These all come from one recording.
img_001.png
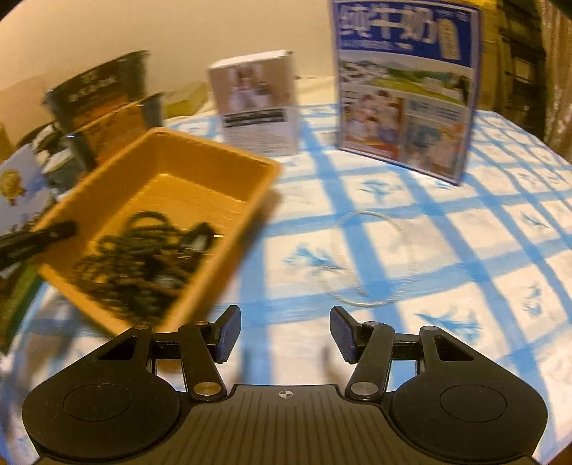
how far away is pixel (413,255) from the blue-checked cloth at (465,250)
~6.8 centimeters
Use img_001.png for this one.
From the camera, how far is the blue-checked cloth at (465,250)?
~24.9 centimeters
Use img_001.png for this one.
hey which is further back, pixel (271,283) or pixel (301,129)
Pixel (301,129)
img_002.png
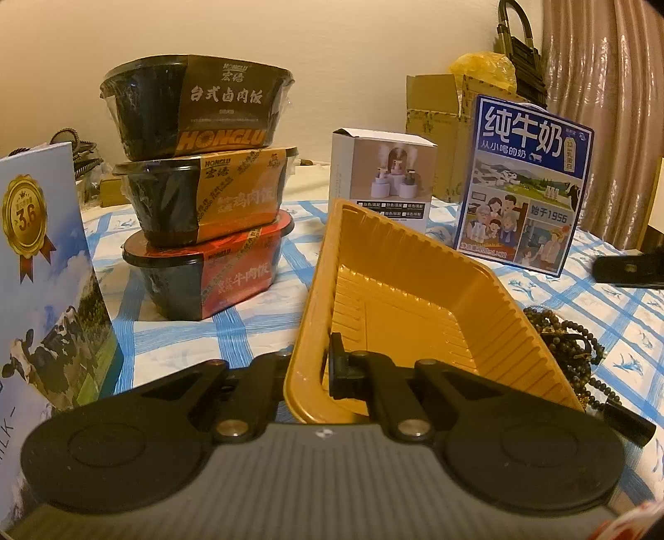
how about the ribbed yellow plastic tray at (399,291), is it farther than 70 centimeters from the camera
No
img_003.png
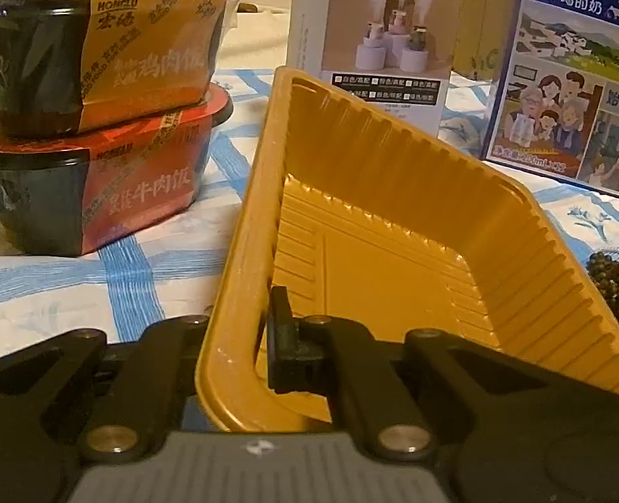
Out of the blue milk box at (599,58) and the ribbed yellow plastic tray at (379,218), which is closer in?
The ribbed yellow plastic tray
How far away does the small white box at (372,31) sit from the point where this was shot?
~39.5 centimeters
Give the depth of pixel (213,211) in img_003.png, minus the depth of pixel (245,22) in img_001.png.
-46.7 centimeters
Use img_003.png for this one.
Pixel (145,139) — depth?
~28.9 centimeters
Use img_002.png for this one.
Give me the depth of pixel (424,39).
~109.2 centimeters
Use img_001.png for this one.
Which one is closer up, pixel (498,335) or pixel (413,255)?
Pixel (498,335)
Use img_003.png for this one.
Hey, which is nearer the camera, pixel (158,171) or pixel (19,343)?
Pixel (19,343)
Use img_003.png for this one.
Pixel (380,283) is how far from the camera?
~28.3 centimeters
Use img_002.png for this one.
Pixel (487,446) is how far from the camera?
~4.7 centimeters
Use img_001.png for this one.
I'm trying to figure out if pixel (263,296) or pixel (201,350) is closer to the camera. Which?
Pixel (201,350)
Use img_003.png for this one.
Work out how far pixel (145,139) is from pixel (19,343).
~14.4 centimeters
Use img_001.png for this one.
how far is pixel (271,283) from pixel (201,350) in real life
~18.1 centimeters
